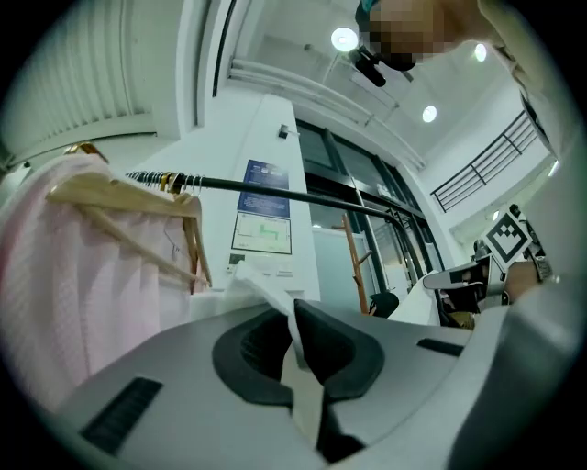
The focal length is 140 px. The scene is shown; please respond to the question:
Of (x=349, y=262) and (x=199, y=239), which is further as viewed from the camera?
(x=349, y=262)

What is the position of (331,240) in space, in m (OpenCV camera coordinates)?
(0.390, 0.080, 1.344)

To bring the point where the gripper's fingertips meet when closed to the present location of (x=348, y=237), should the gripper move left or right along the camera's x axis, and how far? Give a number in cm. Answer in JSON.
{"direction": "right", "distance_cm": 31.2}

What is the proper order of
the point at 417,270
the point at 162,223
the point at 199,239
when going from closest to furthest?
the point at 162,223 → the point at 199,239 → the point at 417,270

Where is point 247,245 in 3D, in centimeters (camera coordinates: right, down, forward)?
(-21.5, 6.1, 64.3)

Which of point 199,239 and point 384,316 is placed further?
point 384,316

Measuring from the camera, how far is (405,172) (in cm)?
327.9

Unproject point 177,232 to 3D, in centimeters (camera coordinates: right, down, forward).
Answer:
(-21.5, 0.0, 21.7)

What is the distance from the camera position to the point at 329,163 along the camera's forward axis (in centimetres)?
225.9

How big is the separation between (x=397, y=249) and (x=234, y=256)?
2156 mm

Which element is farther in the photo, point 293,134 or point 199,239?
point 293,134

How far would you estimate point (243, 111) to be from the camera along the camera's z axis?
1.309 m

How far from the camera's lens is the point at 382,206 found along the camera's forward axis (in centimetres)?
202.8

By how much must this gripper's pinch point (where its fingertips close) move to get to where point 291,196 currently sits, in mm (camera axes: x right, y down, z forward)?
(-11, -150, 253)

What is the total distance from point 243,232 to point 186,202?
0.460 m

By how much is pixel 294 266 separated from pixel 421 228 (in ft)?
12.575

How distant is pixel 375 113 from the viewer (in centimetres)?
274.3

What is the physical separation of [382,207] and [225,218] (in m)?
2.287

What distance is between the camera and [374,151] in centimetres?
318.8

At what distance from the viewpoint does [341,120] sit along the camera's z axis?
2601 mm

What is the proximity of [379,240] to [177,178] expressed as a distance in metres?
2.004

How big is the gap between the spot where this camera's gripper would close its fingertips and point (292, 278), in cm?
56.9

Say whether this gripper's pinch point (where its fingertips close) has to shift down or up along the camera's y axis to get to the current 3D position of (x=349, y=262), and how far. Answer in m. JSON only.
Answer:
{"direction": "down", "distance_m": 0.238}

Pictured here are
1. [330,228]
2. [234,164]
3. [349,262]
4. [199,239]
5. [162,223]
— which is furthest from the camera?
[330,228]

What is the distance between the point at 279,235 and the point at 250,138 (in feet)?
3.159

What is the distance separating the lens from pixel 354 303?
3.666 feet

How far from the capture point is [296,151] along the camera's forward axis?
3.893ft
